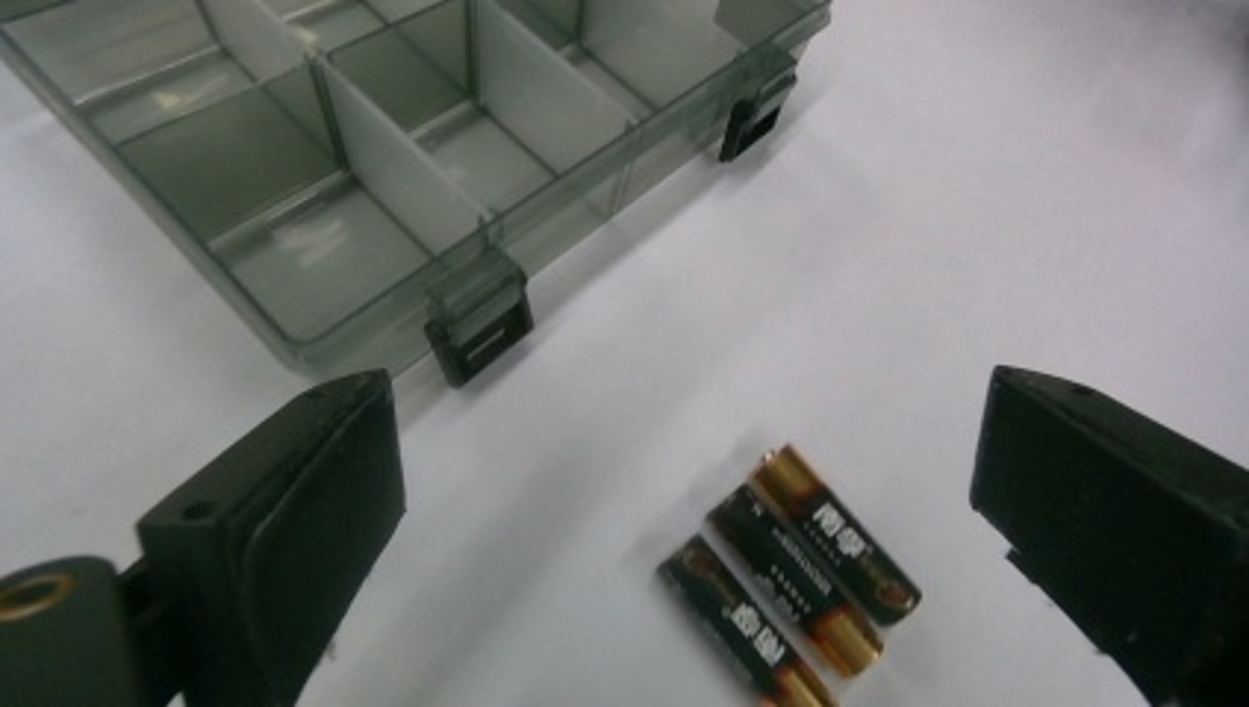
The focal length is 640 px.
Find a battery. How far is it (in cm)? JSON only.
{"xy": [770, 667], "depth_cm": 14.3}
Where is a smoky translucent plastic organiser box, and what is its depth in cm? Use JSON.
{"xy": [375, 151], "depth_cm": 16.2}
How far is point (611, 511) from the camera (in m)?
0.163
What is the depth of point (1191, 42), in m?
0.317
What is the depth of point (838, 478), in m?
0.180
